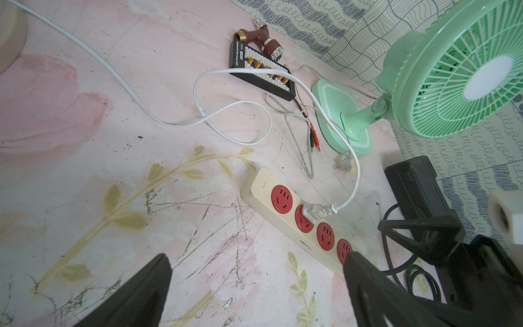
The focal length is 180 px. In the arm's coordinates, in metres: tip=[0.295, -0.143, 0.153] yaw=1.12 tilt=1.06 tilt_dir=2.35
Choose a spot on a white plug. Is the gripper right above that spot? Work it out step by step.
White plug: pixel (310, 212)
Where the gripper would land: (194, 265)
Gap right in the picture ≈ 0.140 m
Gap up in the picture ≈ 0.061 m
Picture right, in the arm's axes = (cos(yaw), sin(yaw)) = (cos(1.12), sin(1.12)) = (0.436, 0.900)
Picture up, in the arm's axes = (-sin(yaw), cos(yaw)) = (-0.900, 0.436)
Move = gap right × picture right + gap up × picture up = 0.140 × (0.436, 0.900) + 0.061 × (-0.900, 0.436) = (0.006, 0.153) m
Goal = tip + move = (0.295, -0.143) + (0.006, 0.153) = (0.301, 0.010) m
Length of the move = √(0.006² + 0.153²) = 0.153 m
Lined up (within 0.02 m)? 0.153 ≥ 0.02, so no
